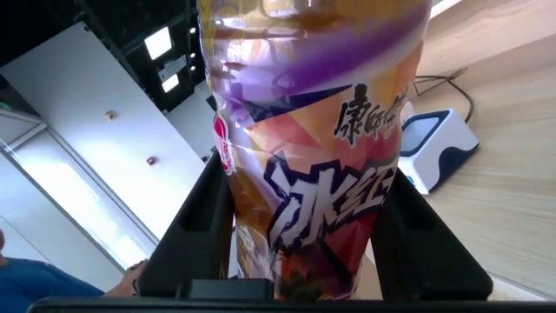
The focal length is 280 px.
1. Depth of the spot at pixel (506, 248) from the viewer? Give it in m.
About 0.254 meters
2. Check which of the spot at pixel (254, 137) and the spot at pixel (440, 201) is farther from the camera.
The spot at pixel (440, 201)
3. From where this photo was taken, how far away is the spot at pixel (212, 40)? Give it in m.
About 0.070 meters
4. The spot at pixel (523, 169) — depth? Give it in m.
About 0.307 meters
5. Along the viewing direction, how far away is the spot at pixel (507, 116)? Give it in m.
About 0.406 meters
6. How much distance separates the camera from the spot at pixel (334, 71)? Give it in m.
About 0.064 meters
